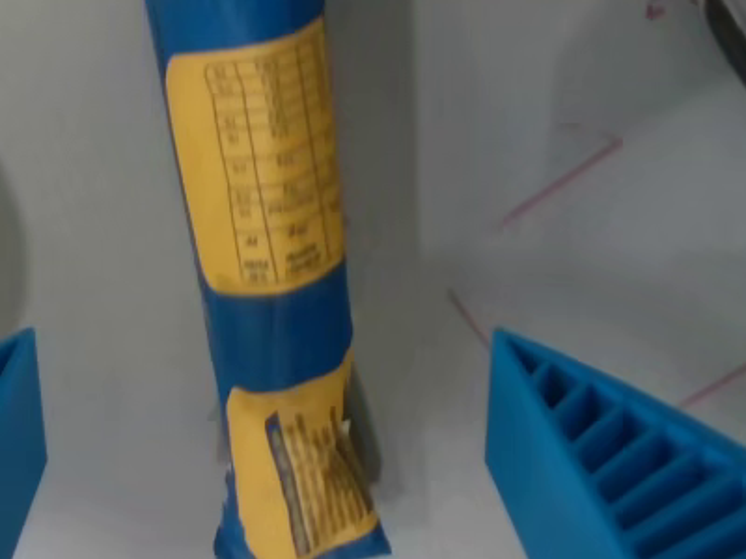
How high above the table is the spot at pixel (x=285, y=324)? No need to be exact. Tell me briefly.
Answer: Its height is 0.03 meters.
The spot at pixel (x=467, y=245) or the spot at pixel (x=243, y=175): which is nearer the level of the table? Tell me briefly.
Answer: It's the spot at pixel (x=467, y=245).
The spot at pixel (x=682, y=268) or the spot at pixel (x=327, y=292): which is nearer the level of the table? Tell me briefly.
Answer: The spot at pixel (x=682, y=268) is lower.
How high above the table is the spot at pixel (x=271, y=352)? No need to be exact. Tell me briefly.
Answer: Its height is 0.03 meters.
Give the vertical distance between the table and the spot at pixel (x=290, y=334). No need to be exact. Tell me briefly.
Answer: Its height is 0.03 meters.
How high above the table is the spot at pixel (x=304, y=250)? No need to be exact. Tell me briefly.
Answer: It's 0.03 meters up.
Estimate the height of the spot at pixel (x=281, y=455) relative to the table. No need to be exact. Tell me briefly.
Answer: It's 0.03 meters up.
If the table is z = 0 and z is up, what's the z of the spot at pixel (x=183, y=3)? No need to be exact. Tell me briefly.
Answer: It's 0.03 meters up.
